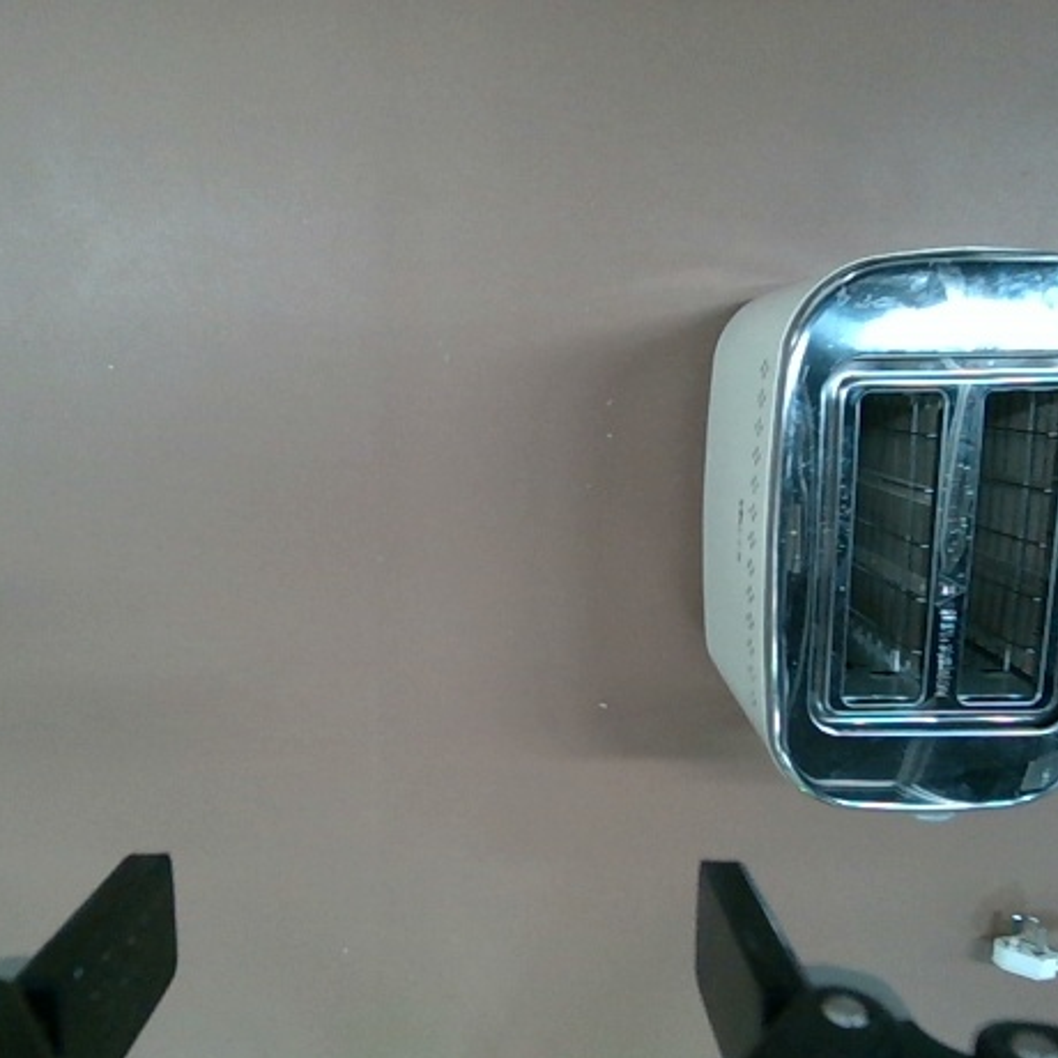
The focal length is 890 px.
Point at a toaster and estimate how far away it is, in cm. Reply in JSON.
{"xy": [923, 415], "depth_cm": 38.7}
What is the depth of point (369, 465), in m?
0.568
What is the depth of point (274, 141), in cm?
53.2
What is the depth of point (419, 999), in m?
0.638
